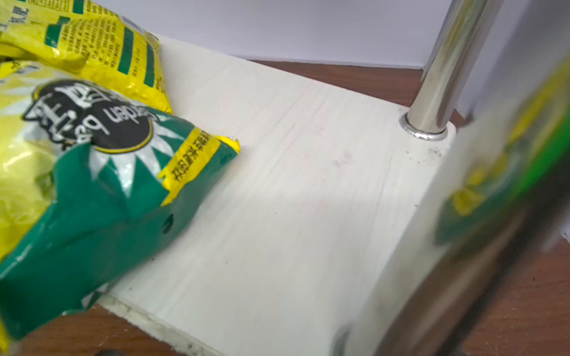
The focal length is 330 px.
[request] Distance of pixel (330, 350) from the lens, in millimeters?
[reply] 118 millimeters
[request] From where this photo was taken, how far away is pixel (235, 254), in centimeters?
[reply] 14.1 centimeters
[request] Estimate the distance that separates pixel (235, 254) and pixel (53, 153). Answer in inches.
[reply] 3.0 inches
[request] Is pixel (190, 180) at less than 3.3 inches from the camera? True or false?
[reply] false
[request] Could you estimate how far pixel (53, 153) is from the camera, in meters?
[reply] 0.103 meters
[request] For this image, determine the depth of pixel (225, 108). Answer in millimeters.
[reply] 224 millimeters
